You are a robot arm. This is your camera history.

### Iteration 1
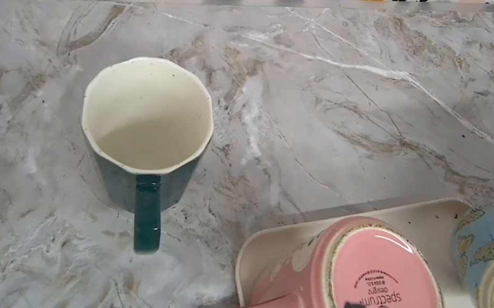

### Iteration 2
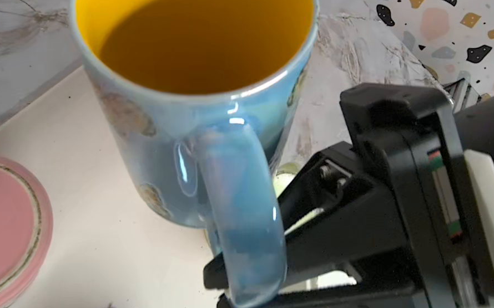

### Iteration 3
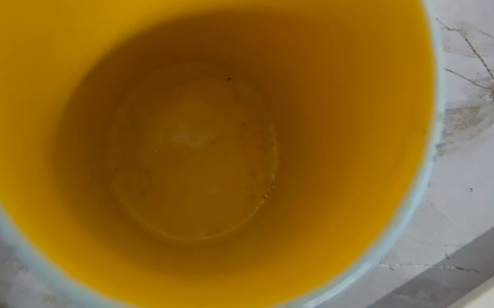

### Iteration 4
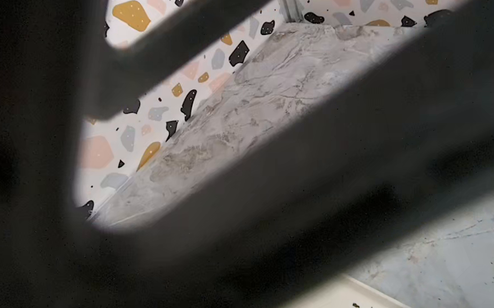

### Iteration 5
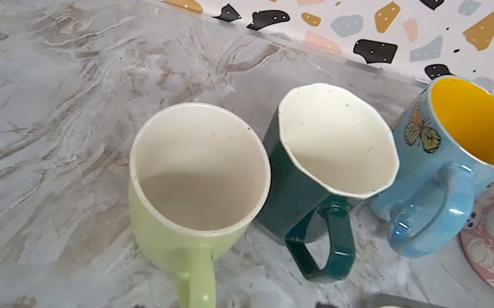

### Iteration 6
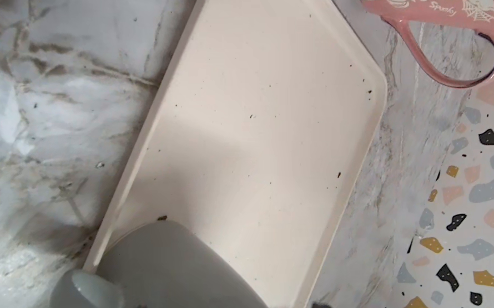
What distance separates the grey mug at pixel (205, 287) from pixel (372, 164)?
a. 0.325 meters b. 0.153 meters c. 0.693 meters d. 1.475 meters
a. 0.325 meters
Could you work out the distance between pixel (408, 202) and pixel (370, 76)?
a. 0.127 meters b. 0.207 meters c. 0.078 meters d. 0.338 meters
d. 0.338 meters
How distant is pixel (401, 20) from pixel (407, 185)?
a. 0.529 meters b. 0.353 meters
b. 0.353 meters
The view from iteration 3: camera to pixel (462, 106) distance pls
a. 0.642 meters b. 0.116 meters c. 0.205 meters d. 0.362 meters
c. 0.205 meters
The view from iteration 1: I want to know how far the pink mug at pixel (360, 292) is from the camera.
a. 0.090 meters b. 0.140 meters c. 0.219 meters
c. 0.219 meters
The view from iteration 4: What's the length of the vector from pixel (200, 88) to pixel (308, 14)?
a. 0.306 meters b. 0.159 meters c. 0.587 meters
a. 0.306 meters
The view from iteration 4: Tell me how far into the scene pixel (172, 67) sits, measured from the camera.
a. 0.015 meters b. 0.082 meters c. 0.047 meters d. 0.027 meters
b. 0.082 meters
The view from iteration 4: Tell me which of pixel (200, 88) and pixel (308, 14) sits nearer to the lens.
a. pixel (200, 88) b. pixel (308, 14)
a. pixel (200, 88)
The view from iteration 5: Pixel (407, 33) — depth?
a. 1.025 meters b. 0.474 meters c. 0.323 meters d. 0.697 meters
b. 0.474 meters
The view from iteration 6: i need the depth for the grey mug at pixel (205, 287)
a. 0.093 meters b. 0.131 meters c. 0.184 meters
c. 0.184 meters
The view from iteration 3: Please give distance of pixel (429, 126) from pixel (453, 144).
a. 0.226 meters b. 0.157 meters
b. 0.157 meters
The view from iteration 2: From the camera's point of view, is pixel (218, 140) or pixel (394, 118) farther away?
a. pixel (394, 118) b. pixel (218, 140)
a. pixel (394, 118)
